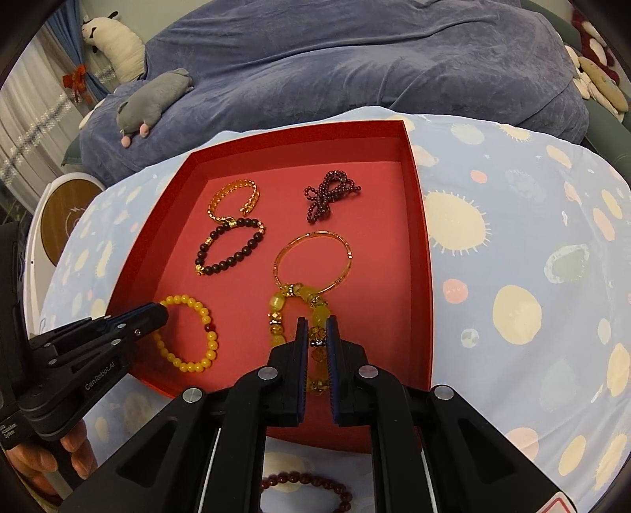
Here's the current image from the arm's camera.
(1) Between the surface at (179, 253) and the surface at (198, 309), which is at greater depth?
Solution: the surface at (179, 253)
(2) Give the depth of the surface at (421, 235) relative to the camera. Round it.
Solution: ~13 centimeters
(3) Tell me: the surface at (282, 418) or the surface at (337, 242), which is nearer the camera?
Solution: the surface at (282, 418)
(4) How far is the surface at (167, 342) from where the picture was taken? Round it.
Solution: ~18 centimeters
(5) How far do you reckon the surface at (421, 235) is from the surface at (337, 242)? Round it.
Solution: ~7 centimeters
